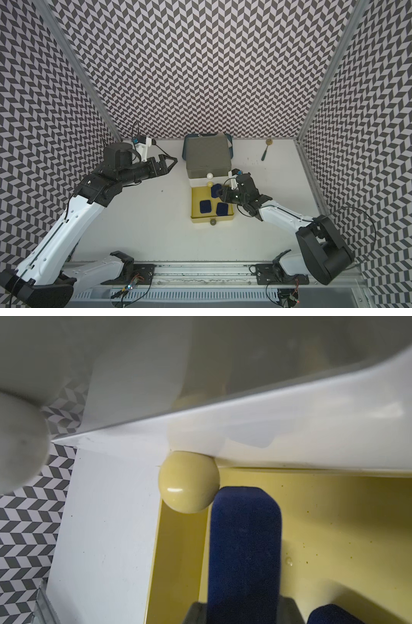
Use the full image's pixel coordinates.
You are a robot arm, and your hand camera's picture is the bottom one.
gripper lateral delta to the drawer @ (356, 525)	3.2 inches right
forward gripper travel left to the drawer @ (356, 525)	2.6 inches
